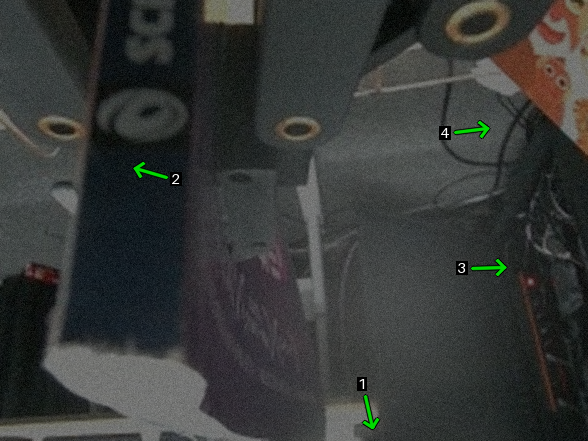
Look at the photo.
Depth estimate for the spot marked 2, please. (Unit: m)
0.05 meters
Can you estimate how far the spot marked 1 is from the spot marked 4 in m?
0.88 meters
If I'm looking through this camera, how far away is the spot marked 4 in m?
1.56 meters
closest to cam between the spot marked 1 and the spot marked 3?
The spot marked 1
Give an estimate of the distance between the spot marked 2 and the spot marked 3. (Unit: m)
1.92 meters
